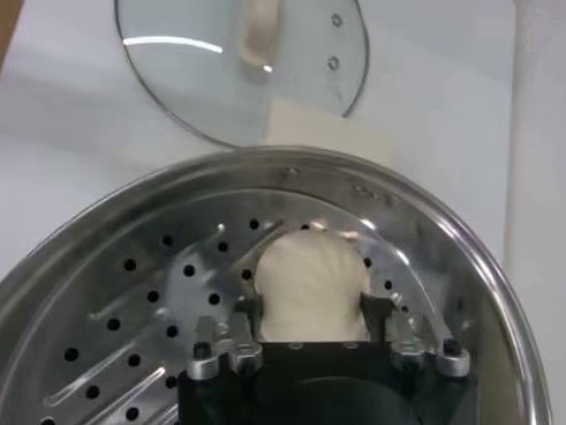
Would you say pixel 106,27 or pixel 394,246 is farther from the camera?
(A) pixel 394,246
(B) pixel 106,27
(B) pixel 106,27

Would you say pixel 363,210 or pixel 460,83 is farther from the camera?
(A) pixel 460,83
(B) pixel 363,210
(A) pixel 460,83

Is pixel 324,95 more than 70 cm from where the picture was taken?
(A) No
(B) Yes
(A) No

Tell me the distance from the viewpoint to pixel 535,334.
(A) 44.7 cm
(B) 23.1 cm
(A) 44.7 cm

What is the depth value of pixel 302,39?
(A) 44.5 cm
(B) 25.8 cm
(C) 76.7 cm
(D) 132.1 cm
(A) 44.5 cm

Estimate the real-world distance between pixel 363,210 and pixel 394,246.
(A) 3.2 cm
(B) 5.7 cm
(C) 10.3 cm
(A) 3.2 cm

